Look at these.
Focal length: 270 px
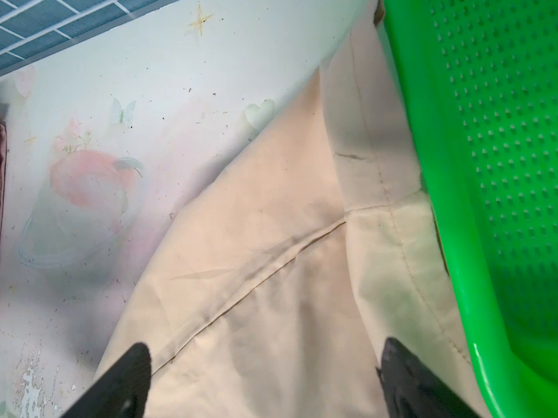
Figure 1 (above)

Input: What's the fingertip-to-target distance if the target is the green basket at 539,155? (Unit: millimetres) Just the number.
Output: 244
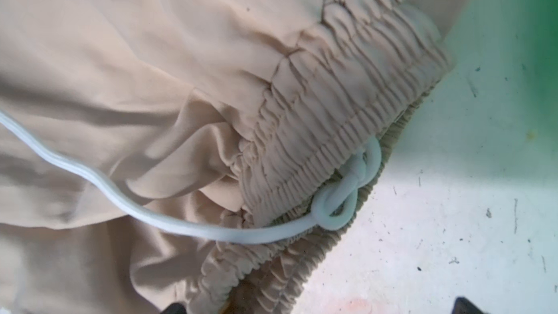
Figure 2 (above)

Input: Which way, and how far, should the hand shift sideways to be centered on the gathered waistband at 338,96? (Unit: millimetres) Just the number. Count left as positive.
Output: -11
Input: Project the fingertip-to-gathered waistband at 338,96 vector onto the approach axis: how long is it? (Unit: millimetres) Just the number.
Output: 34
